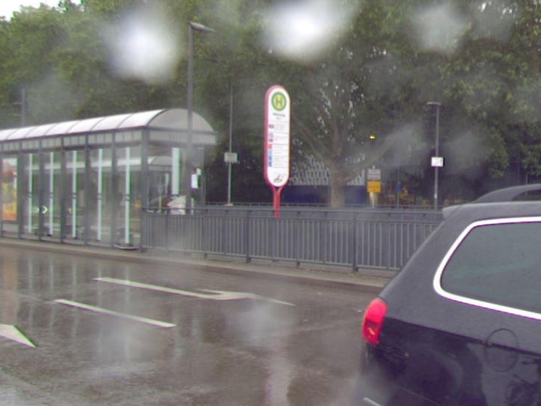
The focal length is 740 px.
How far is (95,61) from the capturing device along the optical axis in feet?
188

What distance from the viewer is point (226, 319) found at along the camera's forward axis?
46.5 feet

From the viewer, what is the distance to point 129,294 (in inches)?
445

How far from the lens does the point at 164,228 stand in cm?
1609

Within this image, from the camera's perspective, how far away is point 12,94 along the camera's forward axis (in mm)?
68197

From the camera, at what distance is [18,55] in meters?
64.8

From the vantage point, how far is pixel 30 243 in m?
21.8

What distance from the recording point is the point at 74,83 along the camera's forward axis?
58.7 metres

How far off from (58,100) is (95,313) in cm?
5665

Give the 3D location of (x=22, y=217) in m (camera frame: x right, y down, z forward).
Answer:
(-6.43, 0.36, 21.92)

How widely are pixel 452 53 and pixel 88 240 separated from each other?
20404mm

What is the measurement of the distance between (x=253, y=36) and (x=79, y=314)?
35.2 meters

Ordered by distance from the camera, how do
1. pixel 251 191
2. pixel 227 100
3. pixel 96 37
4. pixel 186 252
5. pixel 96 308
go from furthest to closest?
pixel 251 191, pixel 96 37, pixel 227 100, pixel 186 252, pixel 96 308

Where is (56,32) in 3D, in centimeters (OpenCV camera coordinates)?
(-1605, -1297, 6267)

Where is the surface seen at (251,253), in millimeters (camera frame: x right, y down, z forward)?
(-271, 862, 13529)

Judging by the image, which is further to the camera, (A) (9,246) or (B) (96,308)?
(A) (9,246)

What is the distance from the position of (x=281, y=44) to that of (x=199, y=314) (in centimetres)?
3004

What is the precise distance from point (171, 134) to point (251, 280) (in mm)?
6104

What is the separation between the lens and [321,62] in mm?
46445

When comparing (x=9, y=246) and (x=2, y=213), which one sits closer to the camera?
(x=9, y=246)

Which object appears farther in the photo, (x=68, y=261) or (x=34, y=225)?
(x=34, y=225)

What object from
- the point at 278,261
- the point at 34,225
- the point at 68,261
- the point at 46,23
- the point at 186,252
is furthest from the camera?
the point at 46,23

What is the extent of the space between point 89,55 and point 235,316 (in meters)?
46.8
